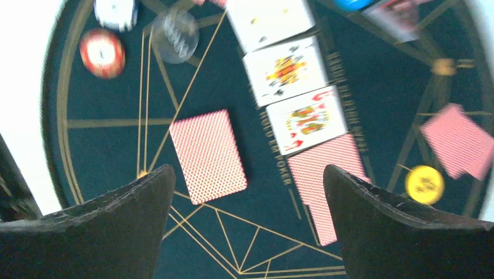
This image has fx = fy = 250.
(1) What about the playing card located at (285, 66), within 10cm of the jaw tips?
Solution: no
